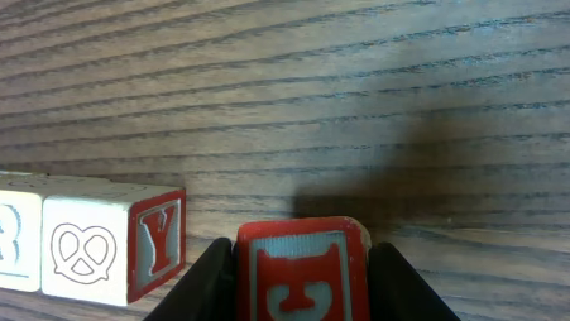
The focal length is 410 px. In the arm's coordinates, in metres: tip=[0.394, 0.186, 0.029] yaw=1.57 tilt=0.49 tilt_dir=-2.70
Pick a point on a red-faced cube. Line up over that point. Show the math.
Red-faced cube: at (301, 254)
Spot straight below the gripper: (315, 262)
Error right in the image ≈ 0.000 m
Error up in the image ≈ 0.006 m
Image right, in the arm's axes = (cos(yaw), sin(yaw)) = (cos(1.57), sin(1.57)) = (0.001, 1.000)
Image up, in the arm's axes = (-sin(yaw), cos(yaw)) = (-1.000, 0.001)
Move = error right × image right + error up × image up = 0.000 × (0.001, 1.000) + 0.006 × (-1.000, 0.001) = (-0.006, 0.000) m
Goal = tip + move = (0.394, 0.186) + (-0.006, 0.000) = (0.388, 0.186) m
Length of the move = √((-0.006)² + 0.000²) = 0.006 m
Lined up to begin with (within 0.02 m)? 0.006 < 0.02, so yes
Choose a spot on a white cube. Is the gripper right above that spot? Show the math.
White cube: at (113, 244)
Spot straight below the gripper: (315, 262)
Error right in the image ≈ -0.061 m
Error up in the image ≈ -0.003 m
Image right, in the arm's axes = (cos(yaw), sin(yaw)) = (cos(1.57), sin(1.57)) = (0.001, 1.000)
Image up, in the arm's axes = (-sin(yaw), cos(yaw)) = (-1.000, 0.001)
Move = error right × image right + error up × image up = -0.061 × (0.001, 1.000) + (-0.003) × (-1.000, 0.001) = (0.003, -0.061) m
Goal = tip + move = (0.394, 0.186) + (0.003, -0.061) = (0.397, 0.125) m
Length of the move = √(0.003² + (-0.061)²) = 0.061 m
Lined up (within 0.02 m)? 0.061 ≥ 0.02, so no
